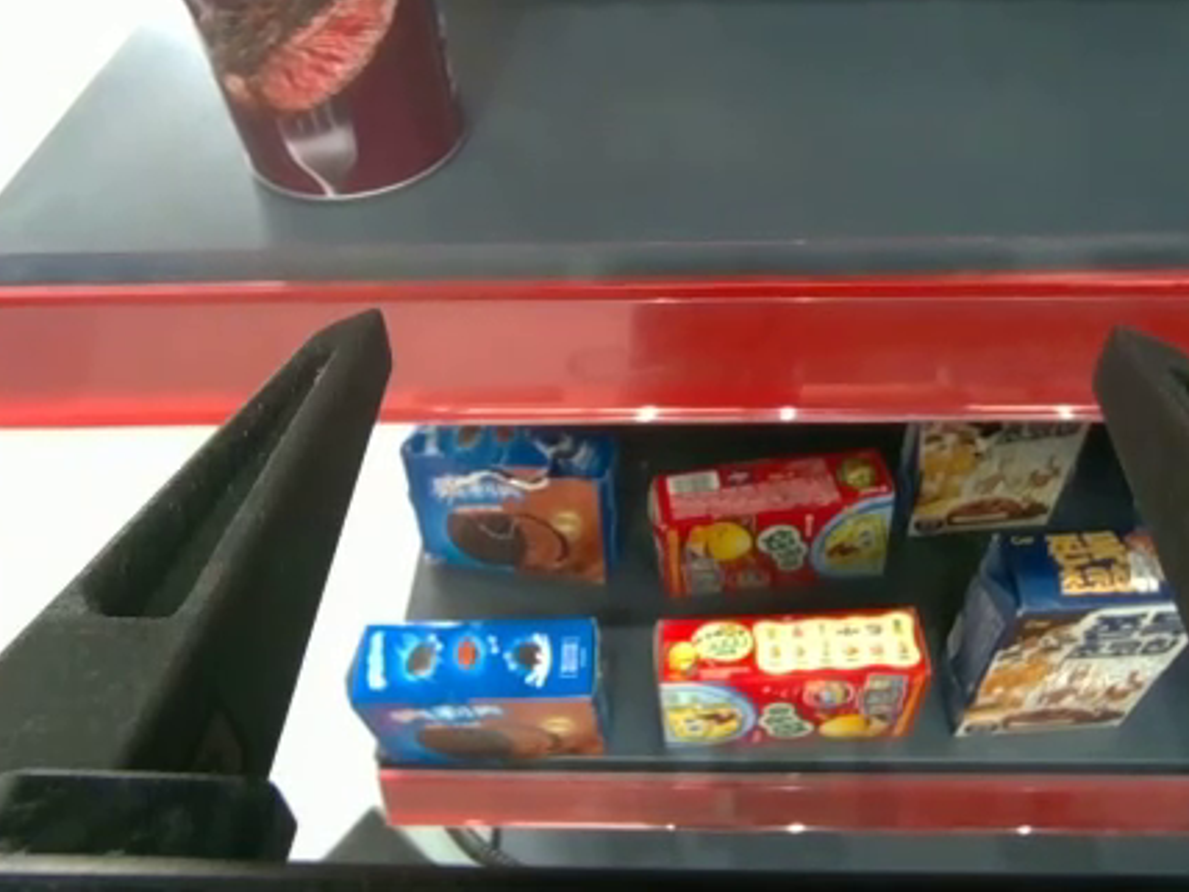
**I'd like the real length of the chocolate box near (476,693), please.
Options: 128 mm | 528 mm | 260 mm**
128 mm

